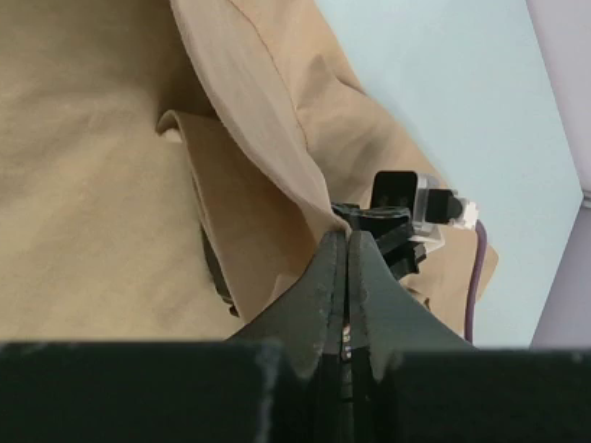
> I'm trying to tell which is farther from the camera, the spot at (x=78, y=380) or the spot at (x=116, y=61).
the spot at (x=116, y=61)
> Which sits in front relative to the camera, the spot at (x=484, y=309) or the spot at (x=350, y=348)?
the spot at (x=350, y=348)
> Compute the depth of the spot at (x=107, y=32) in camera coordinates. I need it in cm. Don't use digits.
twenty-four centimetres
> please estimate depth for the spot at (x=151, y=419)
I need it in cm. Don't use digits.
three centimetres
